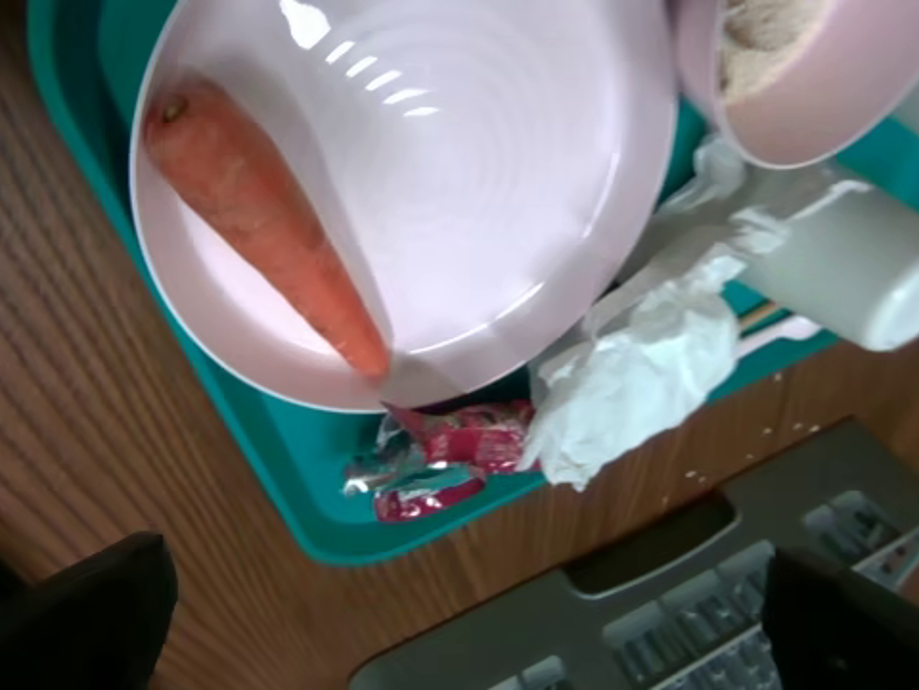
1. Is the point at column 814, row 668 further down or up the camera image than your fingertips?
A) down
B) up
A
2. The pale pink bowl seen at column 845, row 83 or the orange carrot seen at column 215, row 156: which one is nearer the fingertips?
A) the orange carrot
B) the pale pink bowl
A
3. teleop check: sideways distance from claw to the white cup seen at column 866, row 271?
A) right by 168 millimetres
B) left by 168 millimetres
A
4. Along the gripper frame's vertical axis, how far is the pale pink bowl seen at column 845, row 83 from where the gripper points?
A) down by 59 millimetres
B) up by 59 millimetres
B
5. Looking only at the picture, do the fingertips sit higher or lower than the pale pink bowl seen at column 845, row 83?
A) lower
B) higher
A
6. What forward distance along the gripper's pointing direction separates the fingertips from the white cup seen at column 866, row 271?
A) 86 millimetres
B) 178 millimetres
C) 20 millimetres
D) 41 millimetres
B
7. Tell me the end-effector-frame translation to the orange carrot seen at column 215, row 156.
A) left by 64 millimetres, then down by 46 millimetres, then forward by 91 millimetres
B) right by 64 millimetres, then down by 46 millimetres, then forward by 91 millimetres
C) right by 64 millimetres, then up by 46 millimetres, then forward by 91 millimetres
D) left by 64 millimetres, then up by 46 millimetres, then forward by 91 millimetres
D
